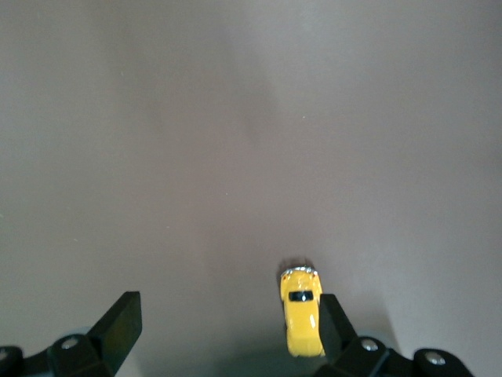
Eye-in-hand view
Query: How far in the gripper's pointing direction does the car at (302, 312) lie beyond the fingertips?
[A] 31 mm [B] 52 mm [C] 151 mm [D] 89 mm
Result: [C]
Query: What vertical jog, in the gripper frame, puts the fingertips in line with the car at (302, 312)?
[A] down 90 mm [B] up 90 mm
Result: [A]
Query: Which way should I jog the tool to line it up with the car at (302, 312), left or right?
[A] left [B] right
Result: [B]
